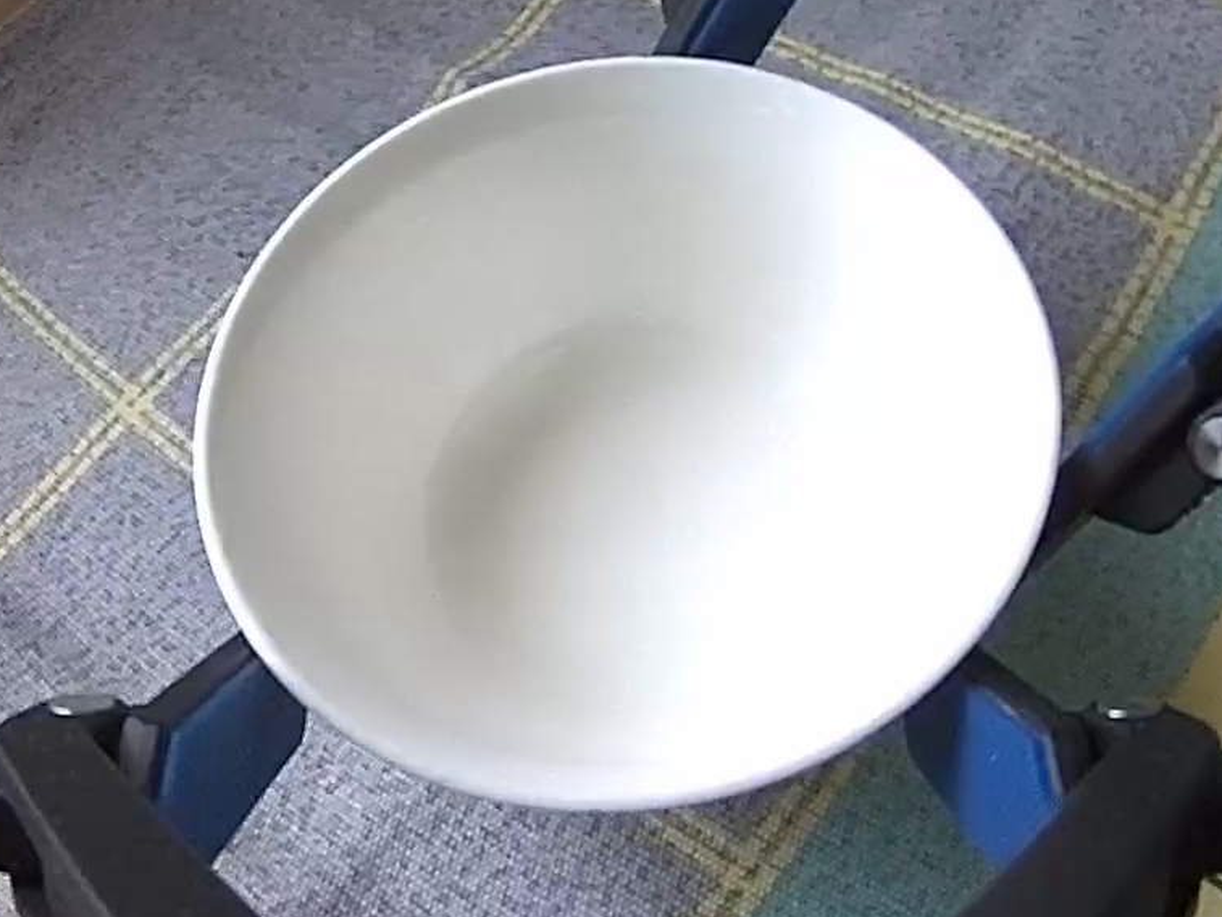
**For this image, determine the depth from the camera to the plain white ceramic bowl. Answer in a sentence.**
The plain white ceramic bowl sits about 0.179 m away.

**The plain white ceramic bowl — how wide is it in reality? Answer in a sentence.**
I'd put it at 0.107 m.

